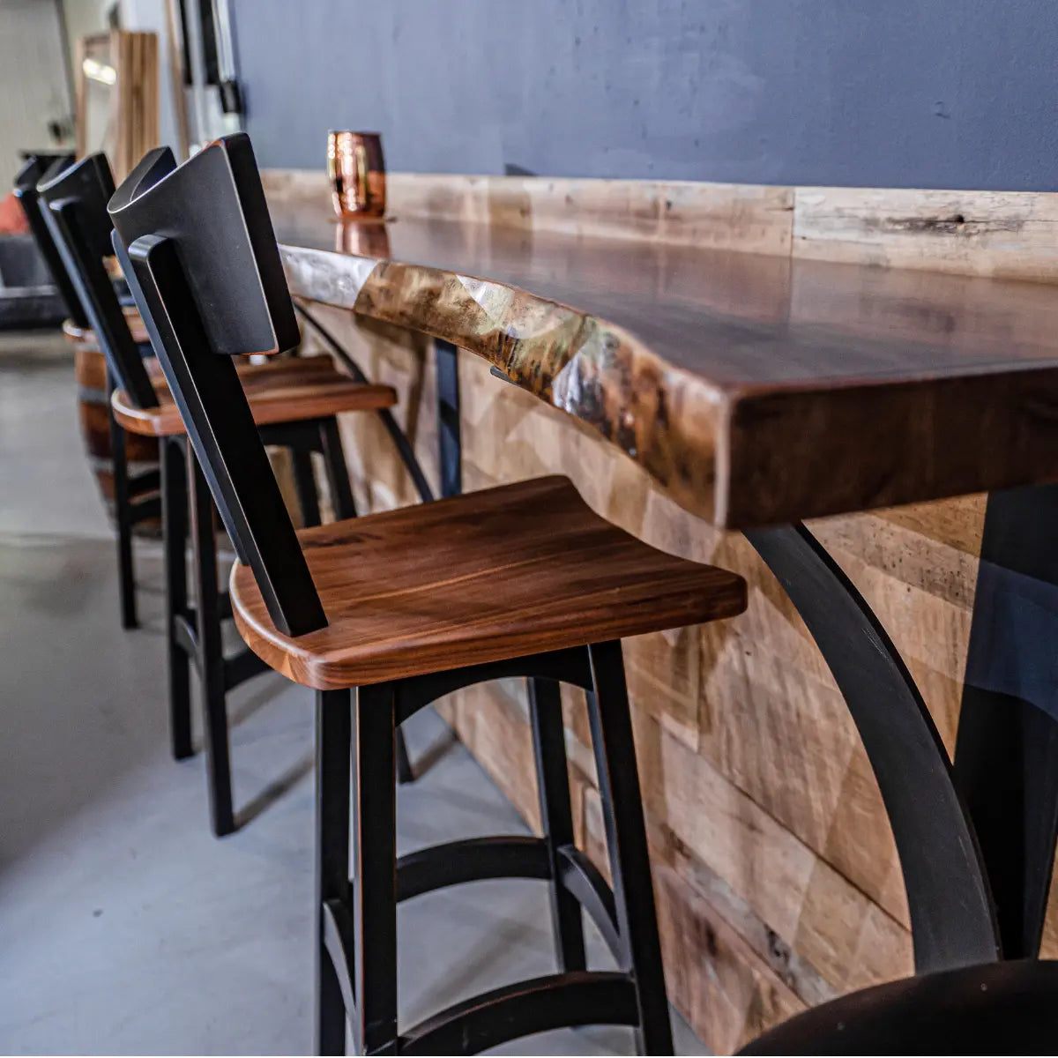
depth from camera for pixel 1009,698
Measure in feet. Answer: 4.3 feet
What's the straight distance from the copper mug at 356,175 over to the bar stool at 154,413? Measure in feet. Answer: 1.3 feet
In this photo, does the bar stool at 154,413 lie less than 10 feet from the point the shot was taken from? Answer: Yep
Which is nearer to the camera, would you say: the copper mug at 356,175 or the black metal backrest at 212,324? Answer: The black metal backrest
